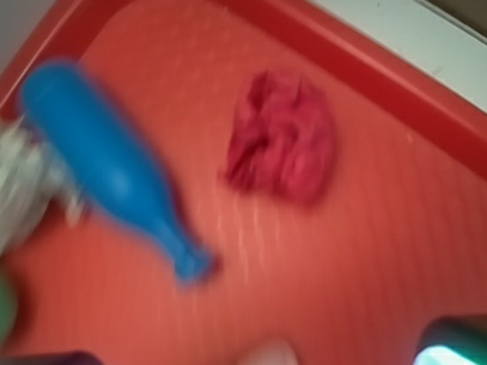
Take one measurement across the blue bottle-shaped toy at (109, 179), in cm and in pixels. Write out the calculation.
Physical size ≈ 3.1 cm
Edges: (88, 196), (147, 150)
Size in pixels = √((147 − 88)² + (196 − 150)²) = 75 px
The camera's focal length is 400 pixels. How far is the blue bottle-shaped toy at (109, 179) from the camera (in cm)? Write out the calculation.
Distance = focal length × physical size ÷ size in pixels = 400 × 3.1 ÷ 75 = 16.5 cm
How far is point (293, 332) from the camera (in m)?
0.17
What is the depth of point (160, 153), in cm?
18.3
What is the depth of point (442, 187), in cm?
17.5
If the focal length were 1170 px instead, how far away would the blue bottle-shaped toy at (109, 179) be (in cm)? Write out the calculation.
Distance = focal length × physical size ÷ size in pixels = 1170 × 3.1 ÷ 75 = 48.4 cm
